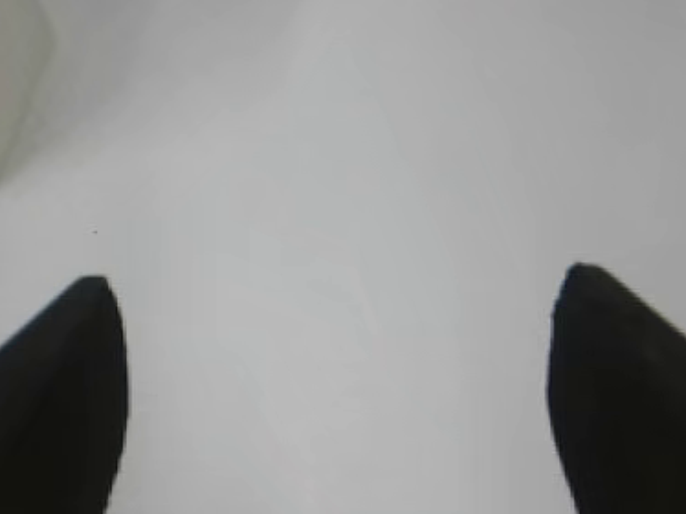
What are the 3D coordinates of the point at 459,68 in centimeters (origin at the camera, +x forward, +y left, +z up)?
(40.4, -5.3, 8.6)

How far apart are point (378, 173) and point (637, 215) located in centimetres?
10.5

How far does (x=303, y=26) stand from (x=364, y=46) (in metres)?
0.032

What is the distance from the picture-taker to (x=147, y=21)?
428 mm

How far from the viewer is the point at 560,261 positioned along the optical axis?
0.350 m

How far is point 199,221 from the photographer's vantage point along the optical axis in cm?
36.7

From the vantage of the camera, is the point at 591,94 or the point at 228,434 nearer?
the point at 228,434

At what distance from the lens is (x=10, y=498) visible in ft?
0.281

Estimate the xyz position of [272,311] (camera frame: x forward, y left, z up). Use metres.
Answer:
(0.345, 0.027, -0.020)

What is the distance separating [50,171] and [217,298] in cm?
9.9

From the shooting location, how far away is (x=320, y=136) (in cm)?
38.7

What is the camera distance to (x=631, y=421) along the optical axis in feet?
0.314

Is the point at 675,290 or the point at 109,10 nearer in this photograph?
the point at 675,290

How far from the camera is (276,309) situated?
345 mm

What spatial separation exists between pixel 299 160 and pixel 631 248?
139mm

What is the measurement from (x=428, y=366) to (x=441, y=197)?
74 millimetres

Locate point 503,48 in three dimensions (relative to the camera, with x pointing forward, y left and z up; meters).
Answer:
(0.409, -0.074, 0.096)

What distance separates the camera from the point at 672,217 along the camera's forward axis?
35.8 cm

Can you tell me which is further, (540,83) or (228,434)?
(540,83)

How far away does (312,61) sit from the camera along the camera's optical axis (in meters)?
0.410

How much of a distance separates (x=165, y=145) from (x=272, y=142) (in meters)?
0.046
